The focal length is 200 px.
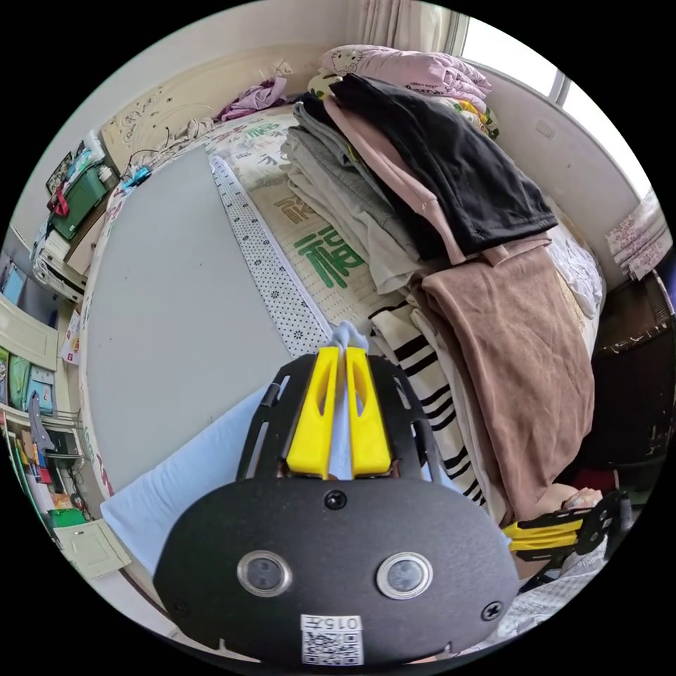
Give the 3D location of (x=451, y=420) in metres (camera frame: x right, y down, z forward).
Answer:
(0.123, 0.086, 0.191)

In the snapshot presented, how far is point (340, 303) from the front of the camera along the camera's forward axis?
243mm

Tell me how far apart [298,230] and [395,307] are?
198mm

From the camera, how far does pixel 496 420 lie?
16.4cm

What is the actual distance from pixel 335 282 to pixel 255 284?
0.109 meters

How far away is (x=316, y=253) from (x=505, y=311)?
25.7 centimetres

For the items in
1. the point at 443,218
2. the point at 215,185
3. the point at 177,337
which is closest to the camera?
the point at 443,218

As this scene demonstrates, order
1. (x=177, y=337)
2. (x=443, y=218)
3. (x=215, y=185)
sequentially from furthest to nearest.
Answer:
(x=215, y=185)
(x=177, y=337)
(x=443, y=218)

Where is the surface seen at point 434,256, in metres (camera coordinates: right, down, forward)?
(0.103, -0.095, 0.191)

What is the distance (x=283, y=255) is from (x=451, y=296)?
228mm

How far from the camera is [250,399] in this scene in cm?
18.3

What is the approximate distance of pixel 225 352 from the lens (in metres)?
0.214

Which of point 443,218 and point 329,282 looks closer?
point 443,218

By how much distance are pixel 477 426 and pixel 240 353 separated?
0.943ft

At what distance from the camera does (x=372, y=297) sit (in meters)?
0.244

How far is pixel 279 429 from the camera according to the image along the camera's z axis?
70 millimetres

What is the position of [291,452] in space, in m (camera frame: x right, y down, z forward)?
(-0.018, 0.039, 0.063)

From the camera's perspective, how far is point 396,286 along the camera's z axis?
0.220m

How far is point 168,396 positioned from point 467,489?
0.396 meters

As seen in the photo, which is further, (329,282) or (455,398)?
(329,282)

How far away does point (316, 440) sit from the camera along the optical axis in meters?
0.068

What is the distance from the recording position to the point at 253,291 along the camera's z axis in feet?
0.799
